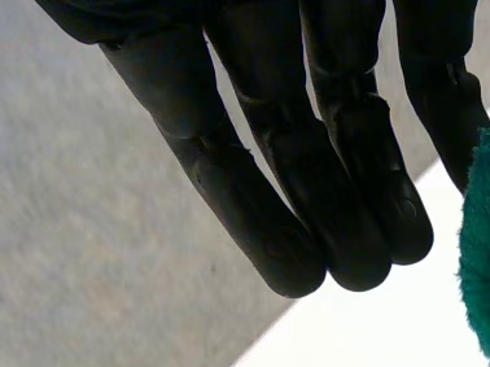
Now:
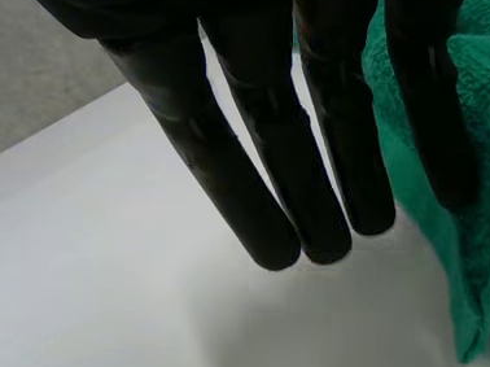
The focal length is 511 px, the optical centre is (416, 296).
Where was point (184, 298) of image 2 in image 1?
out of view
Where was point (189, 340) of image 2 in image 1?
out of view
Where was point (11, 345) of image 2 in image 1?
out of view
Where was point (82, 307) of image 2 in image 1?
out of view
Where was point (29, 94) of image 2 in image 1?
out of view
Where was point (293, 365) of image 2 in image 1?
out of view
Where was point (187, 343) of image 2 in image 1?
out of view
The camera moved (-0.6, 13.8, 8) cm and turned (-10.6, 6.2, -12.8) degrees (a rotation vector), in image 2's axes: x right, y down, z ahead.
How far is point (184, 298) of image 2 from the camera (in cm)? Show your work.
Same point in image 1: out of view, so can't triangulate
Estimated depth ≈ 27.7 cm
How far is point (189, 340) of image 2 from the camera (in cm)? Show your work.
Same point in image 1: out of view, so can't triangulate
Estimated depth ≈ 25.7 cm
